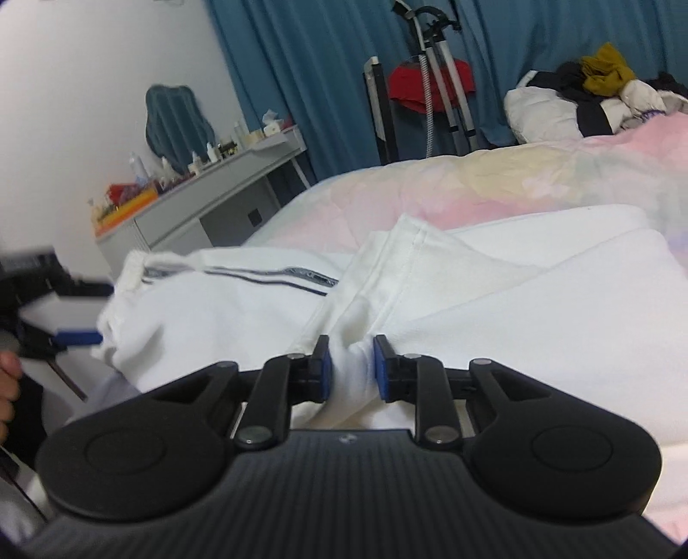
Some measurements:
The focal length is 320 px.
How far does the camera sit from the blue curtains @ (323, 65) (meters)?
1.589
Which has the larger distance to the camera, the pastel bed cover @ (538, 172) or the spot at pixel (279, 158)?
spot at pixel (279, 158)
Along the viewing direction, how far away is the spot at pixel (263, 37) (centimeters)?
158.1
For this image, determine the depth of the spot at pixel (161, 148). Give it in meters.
1.484
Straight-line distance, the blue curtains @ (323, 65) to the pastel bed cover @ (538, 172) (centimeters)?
166.4
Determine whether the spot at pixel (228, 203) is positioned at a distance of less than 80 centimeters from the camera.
no
